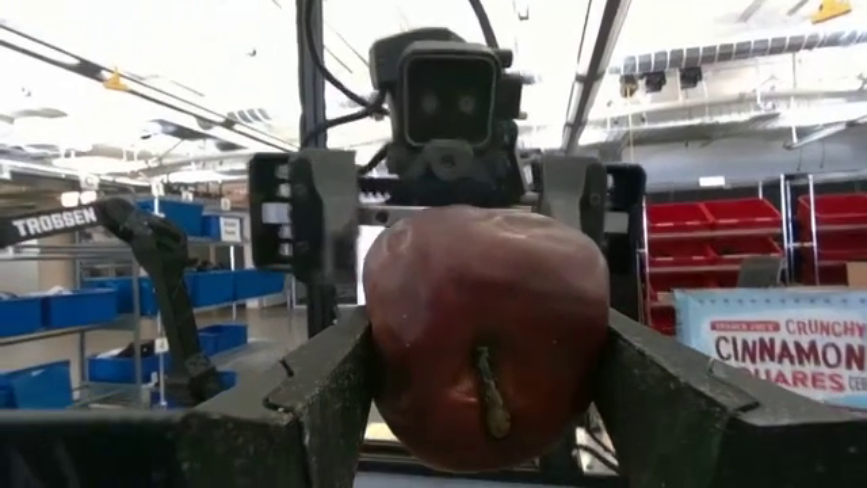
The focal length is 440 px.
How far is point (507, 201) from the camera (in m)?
0.21
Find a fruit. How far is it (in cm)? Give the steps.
Pixel: (484, 334)
Edge pixels: (373, 338), (604, 338)
Size in the image = 604 - 373 = 231 px
Physical size ~ 4.8 cm
Depth = focal length * physical size / size in the image = 440 * 4.8 / 231 = 9.1 cm
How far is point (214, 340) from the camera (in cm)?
400.1
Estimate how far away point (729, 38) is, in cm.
346.2
